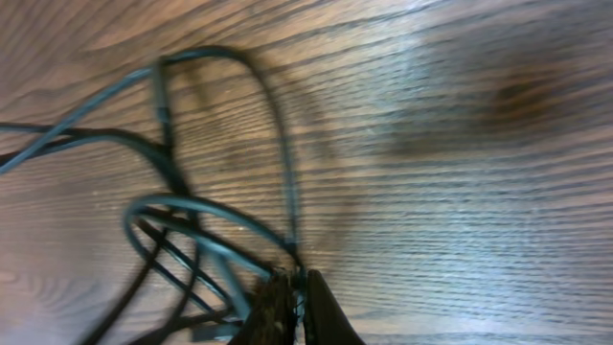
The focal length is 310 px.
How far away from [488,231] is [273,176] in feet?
0.304

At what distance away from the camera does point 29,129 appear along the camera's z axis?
0.773ft

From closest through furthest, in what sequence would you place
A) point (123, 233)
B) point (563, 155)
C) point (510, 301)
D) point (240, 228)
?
point (563, 155) < point (510, 301) < point (240, 228) < point (123, 233)

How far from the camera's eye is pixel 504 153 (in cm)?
10.5

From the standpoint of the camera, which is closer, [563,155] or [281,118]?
[563,155]

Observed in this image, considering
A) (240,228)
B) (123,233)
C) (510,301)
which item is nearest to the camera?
(510,301)

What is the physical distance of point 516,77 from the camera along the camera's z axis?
0.096m

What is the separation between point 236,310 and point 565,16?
0.658 ft

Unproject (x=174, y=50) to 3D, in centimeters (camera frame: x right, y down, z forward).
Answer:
(-6.2, -5.8, 14.9)

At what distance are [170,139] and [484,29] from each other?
0.152 m

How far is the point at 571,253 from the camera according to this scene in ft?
0.347

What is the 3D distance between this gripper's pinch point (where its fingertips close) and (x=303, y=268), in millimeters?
61

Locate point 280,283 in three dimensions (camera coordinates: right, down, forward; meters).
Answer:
(-0.006, 0.030, 0.082)

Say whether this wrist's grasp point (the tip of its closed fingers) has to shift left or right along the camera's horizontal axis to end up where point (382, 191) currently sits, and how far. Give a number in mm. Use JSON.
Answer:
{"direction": "right", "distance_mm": 33}

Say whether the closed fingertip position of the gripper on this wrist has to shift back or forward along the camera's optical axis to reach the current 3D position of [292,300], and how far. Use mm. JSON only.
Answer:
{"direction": "back", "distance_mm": 17}

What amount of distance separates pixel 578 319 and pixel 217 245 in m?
0.163

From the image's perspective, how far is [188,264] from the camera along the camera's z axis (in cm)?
20.0

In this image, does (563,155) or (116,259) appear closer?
(563,155)

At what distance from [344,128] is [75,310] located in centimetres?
35.9

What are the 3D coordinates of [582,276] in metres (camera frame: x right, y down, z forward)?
(0.097, 0.037, 0.107)

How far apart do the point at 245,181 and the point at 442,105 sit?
0.097 m

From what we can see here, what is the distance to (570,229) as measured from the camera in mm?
104

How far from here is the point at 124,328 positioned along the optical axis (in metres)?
0.284

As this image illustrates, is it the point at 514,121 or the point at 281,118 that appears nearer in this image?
the point at 514,121

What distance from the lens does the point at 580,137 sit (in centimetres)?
9.4

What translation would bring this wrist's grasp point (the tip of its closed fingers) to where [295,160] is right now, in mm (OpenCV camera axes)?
(-4, -40, 47)

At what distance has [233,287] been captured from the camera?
0.185 meters
